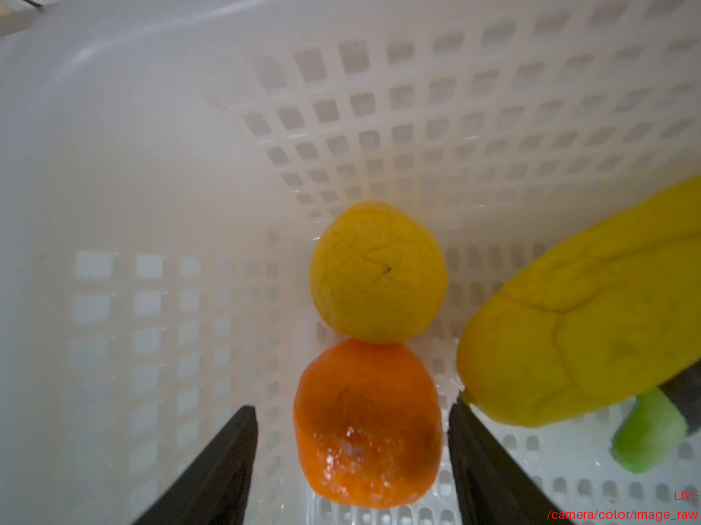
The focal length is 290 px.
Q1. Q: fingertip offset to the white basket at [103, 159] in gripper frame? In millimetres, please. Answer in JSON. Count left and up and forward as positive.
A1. {"left_mm": 63, "up_mm": 74, "forward_mm": 17}

